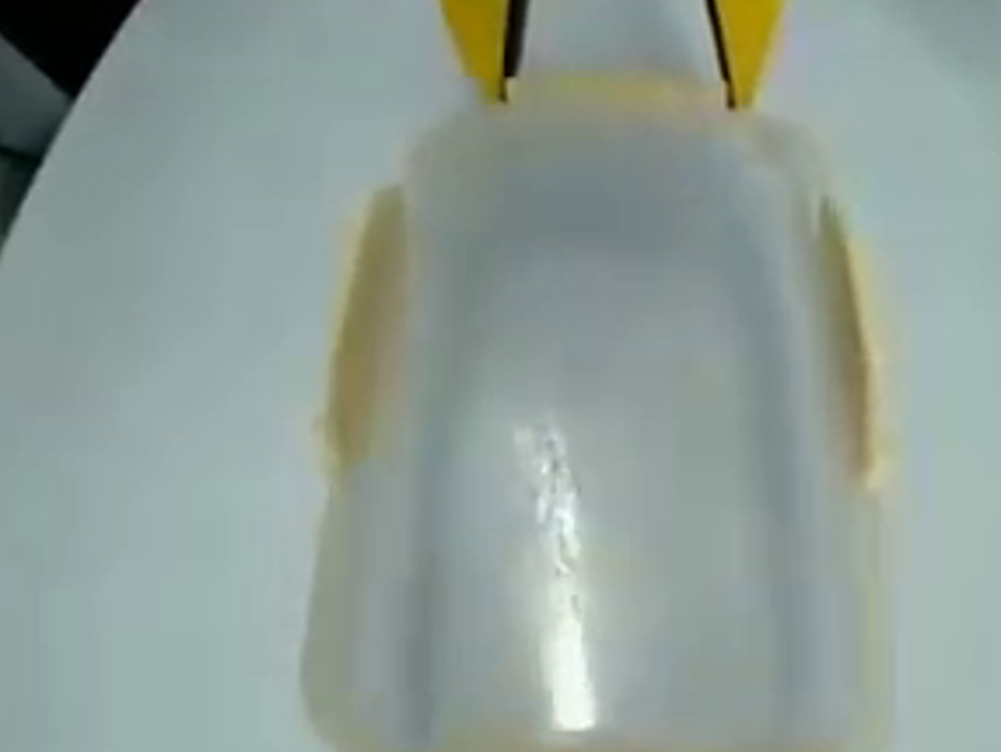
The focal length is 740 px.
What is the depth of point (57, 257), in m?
0.266
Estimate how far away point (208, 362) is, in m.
0.237
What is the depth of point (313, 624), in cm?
19.9
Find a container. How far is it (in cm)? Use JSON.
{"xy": [596, 592], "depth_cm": 18.3}
